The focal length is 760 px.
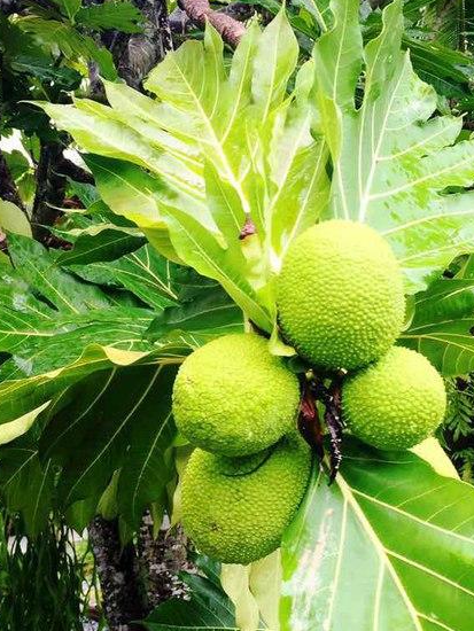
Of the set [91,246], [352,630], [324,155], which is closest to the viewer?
[352,630]

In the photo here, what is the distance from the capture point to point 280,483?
629 mm

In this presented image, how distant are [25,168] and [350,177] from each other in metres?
2.94

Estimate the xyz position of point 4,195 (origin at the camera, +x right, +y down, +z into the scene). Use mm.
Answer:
(-635, -324, 2174)

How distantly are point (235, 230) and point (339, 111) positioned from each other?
176mm

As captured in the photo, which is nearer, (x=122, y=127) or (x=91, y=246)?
(x=122, y=127)

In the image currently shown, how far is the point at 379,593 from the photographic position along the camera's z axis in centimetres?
60

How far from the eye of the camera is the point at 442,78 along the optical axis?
148 cm

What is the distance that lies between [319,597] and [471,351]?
0.30m

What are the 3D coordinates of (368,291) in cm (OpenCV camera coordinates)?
(11, -2, 61)

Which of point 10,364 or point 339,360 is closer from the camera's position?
point 339,360

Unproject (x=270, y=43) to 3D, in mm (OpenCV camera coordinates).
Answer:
(35, -275, 796)

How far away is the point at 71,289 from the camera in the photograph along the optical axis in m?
0.97

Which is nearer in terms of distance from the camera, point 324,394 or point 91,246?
point 324,394

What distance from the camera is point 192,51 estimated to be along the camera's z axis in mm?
781

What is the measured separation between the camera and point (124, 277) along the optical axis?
994 millimetres

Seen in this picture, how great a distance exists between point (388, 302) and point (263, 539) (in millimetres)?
223

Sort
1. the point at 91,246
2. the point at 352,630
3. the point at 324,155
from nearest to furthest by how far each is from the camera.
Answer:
the point at 352,630 → the point at 324,155 → the point at 91,246

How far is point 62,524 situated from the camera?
253 cm

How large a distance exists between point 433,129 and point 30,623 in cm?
257

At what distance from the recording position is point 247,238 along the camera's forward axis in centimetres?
70

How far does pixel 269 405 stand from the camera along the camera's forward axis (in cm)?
60

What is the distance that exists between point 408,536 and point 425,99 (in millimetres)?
454
